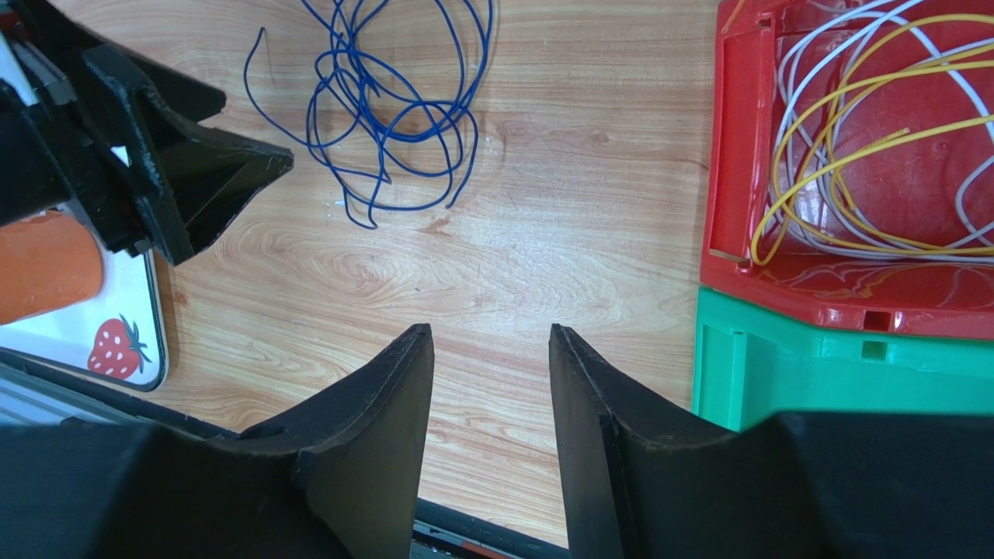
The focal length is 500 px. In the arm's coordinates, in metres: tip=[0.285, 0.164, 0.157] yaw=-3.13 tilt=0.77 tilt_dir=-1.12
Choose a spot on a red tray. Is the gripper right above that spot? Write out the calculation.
Red tray: pixel (902, 297)
Where the gripper would land: (590, 260)
Gap right in the image ≈ 0.122 m
Gap up in the image ≈ 0.005 m (measured parallel to the ground, though from here the point appears below the landing spot)
Image right, in the arm's axes = (cos(yaw), sin(yaw)) = (cos(-3.13), sin(-3.13)) = (-1.000, -0.012)
Image up, in the arm's axes = (-sin(yaw), cos(yaw)) = (0.012, -1.000)
Move = gap right × image right + gap up × image up = 0.122 × (-1.000, -0.012) + 0.005 × (0.012, -1.000) = (-0.122, -0.006) m
Target = tip + move = (0.285, 0.164) + (-0.122, -0.006) = (0.163, 0.158) m
Distance to move = √((-0.122)² + (-0.006)²) = 0.122 m
Lined up (within 0.02 m)? 0.122 ≥ 0.02, so no
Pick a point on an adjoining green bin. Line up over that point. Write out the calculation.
Adjoining green bin: pixel (774, 363)
Where the gripper would land: (590, 260)
Gap right in the image ≈ 0.095 m
Gap up in the image ≈ -0.047 m
Image right, in the arm's axes = (cos(yaw), sin(yaw)) = (cos(-3.13), sin(-3.13)) = (-1.000, -0.012)
Image up, in the arm's axes = (-sin(yaw), cos(yaw)) = (0.012, -1.000)
Move = gap right × image right + gap up × image up = 0.095 × (-1.000, -0.012) + (-0.047) × (0.012, -1.000) = (-0.096, 0.046) m
Target = tip + move = (0.285, 0.164) + (-0.096, 0.046) = (0.189, 0.210) m
Distance to move = √((-0.096)² + 0.046²) = 0.106 m
Lined up before moving (within 0.02 m)? 0.106 ≥ 0.02, so no
